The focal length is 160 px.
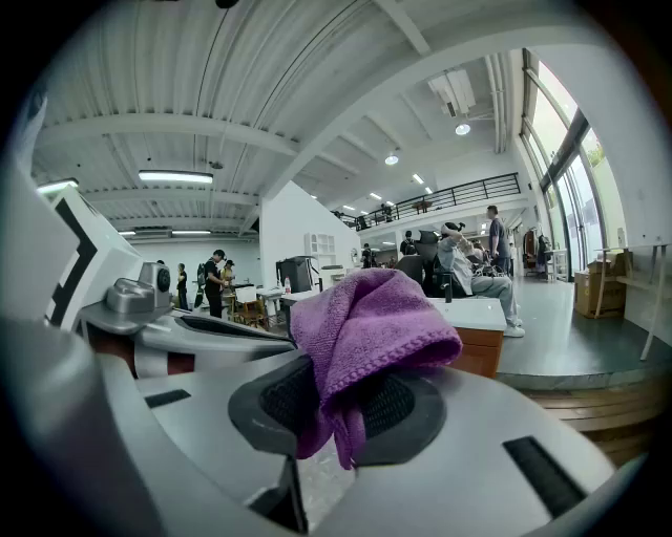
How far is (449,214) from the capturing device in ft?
16.380

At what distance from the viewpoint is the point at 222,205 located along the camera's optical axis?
11.224 ft

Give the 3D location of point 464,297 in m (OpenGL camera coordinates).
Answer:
(1.228, -0.250, -1.301)

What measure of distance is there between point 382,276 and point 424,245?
6.709 ft

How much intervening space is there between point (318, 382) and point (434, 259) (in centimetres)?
199.0

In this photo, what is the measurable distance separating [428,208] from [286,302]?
6579 mm

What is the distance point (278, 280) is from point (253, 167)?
7.577 feet

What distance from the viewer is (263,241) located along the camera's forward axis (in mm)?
3191

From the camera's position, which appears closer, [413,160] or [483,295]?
[483,295]

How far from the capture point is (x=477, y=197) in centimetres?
420.7

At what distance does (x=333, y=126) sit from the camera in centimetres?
149.2

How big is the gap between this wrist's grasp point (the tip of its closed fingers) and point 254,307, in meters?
2.783

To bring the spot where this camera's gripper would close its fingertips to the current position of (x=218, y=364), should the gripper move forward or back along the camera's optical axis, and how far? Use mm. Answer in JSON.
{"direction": "back", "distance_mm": 36}

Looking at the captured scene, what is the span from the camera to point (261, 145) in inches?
65.45

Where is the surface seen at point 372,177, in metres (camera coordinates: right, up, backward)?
(1.398, 3.925, -5.975)

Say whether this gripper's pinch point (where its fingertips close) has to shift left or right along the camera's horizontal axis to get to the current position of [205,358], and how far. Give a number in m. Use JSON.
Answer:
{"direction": "left", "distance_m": 0.067}

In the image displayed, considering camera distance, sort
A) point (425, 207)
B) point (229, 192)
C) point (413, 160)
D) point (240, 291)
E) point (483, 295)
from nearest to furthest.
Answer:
1. point (483, 295)
2. point (240, 291)
3. point (229, 192)
4. point (413, 160)
5. point (425, 207)

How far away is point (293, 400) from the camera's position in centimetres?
7.2

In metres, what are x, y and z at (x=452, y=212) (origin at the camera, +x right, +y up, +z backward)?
(4.172, 2.191, -4.919)

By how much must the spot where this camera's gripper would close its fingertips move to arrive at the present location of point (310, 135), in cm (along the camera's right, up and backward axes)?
(-37.3, 187.6, -161.7)

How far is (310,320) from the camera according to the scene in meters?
0.100

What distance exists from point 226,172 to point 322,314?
3.520 m

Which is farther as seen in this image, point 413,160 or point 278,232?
point 413,160

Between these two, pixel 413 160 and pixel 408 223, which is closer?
pixel 413 160

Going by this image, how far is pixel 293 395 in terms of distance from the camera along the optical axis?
7.2cm

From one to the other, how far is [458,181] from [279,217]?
624.7cm

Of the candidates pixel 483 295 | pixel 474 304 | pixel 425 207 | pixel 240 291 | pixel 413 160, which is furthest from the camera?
pixel 425 207
